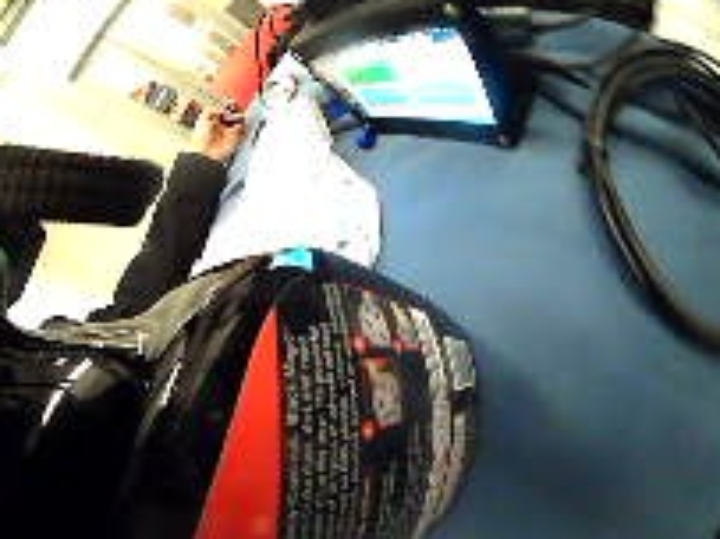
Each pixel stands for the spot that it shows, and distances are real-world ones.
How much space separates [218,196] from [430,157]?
36.7cm

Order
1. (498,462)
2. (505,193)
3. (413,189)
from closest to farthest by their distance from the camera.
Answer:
(498,462) < (505,193) < (413,189)

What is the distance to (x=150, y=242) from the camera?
34.9cm

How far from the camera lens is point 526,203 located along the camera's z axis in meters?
0.12

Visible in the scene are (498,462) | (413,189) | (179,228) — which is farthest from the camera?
(179,228)

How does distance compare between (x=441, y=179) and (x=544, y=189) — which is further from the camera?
(x=441, y=179)

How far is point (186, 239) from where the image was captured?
14.38 inches

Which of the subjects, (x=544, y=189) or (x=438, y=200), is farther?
(x=438, y=200)

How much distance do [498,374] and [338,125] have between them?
10.93 inches

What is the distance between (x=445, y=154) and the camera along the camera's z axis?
0.18 meters

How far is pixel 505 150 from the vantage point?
0.473 feet

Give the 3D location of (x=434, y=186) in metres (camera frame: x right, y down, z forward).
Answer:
(0.051, -0.055, 0.175)

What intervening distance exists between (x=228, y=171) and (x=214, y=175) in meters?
0.05

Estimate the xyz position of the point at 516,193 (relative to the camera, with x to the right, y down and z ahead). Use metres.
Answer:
(0.084, -0.040, 0.131)

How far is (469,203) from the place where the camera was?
0.15 metres

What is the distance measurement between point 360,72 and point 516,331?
0.588 feet

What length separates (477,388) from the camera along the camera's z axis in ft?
0.37

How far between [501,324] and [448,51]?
13.1 cm

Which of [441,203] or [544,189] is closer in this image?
[544,189]

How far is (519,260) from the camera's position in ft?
0.39

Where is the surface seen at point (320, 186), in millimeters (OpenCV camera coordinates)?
(-33, -74, 230)

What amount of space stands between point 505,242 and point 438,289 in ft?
0.14

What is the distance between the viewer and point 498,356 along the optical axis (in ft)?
0.37
